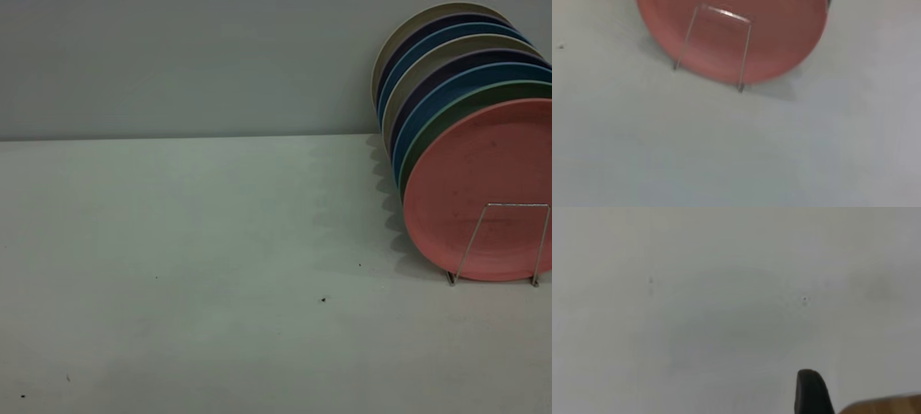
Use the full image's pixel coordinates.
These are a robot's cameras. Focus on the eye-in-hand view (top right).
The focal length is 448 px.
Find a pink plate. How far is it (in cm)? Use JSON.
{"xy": [773, 25], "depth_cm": 52.0}
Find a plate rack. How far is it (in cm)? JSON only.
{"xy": [746, 50], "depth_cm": 54.0}
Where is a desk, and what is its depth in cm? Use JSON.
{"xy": [634, 173], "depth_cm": 46.7}
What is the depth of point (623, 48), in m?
0.55
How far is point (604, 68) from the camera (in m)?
0.53
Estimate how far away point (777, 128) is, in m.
0.52
